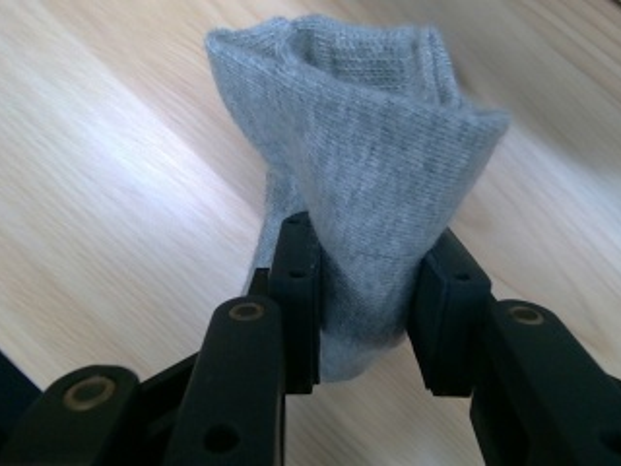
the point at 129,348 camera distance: 14 centimetres.
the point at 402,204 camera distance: 7 centimetres.
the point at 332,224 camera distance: 8 centimetres.
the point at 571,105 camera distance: 11 centimetres.
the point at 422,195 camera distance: 7 centimetres.
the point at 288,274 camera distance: 8 centimetres.
